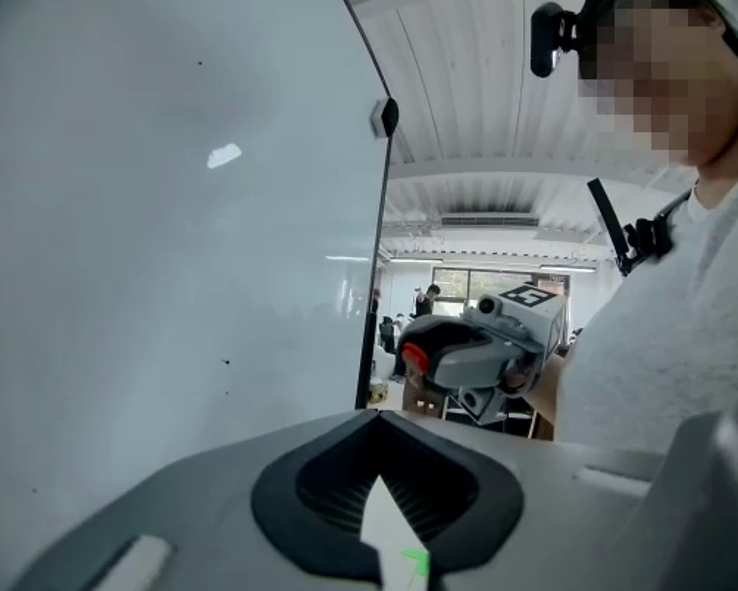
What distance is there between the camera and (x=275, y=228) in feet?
0.721

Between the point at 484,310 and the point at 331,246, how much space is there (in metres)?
0.227

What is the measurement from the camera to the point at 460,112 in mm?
1478

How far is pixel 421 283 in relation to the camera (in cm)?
415.0

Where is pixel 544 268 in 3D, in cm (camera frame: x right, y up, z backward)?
(347.2, 56.0, -369.8)

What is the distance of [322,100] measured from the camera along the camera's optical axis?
259 mm

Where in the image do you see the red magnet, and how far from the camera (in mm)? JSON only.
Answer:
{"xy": [416, 357], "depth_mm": 154}

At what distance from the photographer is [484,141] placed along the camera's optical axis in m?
1.731

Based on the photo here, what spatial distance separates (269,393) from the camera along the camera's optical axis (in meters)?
0.221

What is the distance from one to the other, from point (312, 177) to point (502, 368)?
302 millimetres

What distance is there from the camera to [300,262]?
263 mm

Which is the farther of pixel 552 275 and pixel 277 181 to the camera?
pixel 552 275

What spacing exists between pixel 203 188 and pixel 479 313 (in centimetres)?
27.8

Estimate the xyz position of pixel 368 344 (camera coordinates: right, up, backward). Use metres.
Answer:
(-0.002, -0.106, -0.469)

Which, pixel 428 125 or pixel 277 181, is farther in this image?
pixel 428 125

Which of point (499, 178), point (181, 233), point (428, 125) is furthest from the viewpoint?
point (499, 178)

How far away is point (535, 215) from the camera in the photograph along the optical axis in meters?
2.471

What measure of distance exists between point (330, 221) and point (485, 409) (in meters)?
0.311
